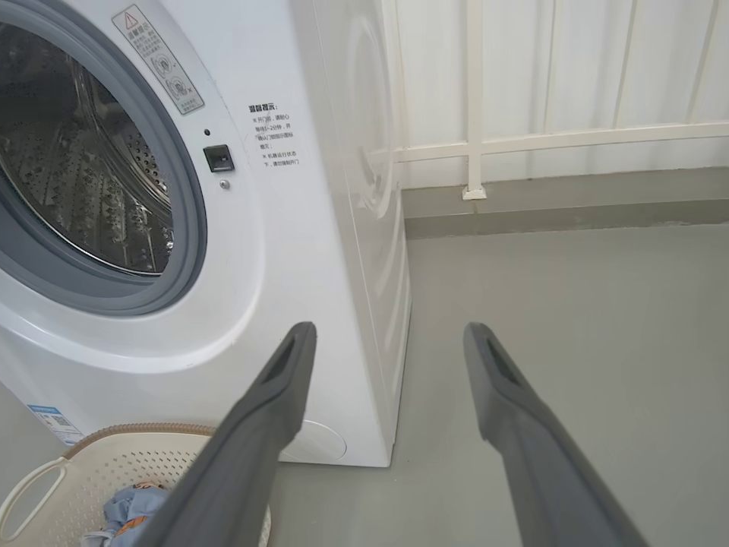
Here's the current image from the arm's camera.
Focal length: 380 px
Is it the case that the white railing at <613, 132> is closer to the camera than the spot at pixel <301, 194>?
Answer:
no
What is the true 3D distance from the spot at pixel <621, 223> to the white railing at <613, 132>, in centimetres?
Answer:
About 23.5 cm.
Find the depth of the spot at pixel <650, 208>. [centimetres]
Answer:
Around 91.6 cm.
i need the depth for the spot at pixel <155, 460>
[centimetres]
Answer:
About 52.7 cm.
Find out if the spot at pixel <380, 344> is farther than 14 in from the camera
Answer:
yes
